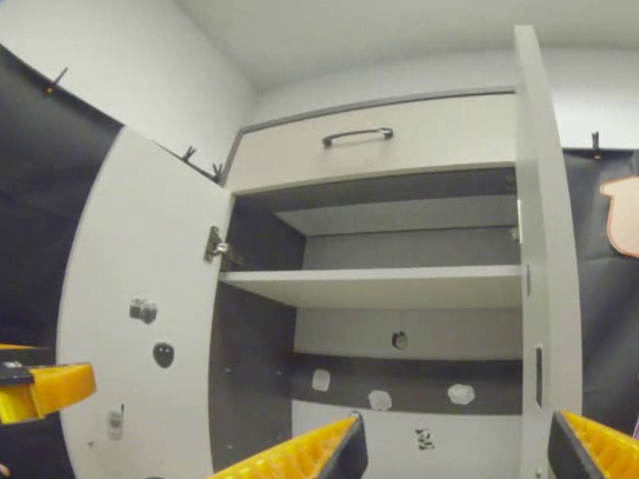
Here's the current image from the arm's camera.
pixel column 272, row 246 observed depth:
0.679 meters
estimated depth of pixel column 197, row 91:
1.947 meters
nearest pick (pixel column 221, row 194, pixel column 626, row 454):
Pixel column 626, row 454
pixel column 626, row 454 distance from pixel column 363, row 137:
0.537 meters
